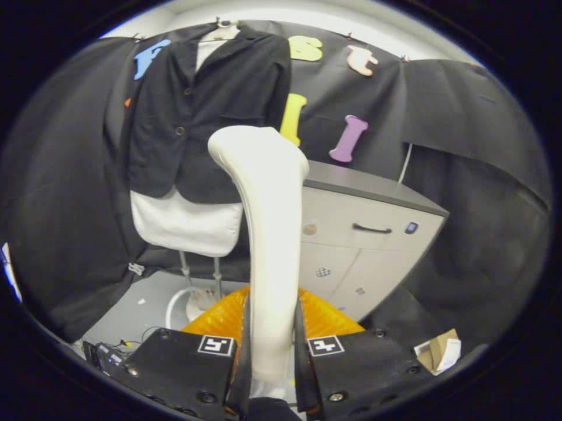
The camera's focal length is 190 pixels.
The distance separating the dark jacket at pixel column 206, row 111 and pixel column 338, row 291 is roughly 70.7 cm.
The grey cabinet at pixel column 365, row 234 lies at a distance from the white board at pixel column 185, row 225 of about 46.6 cm.
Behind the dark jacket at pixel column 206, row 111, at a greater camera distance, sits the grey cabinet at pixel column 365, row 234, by 7.8 cm.
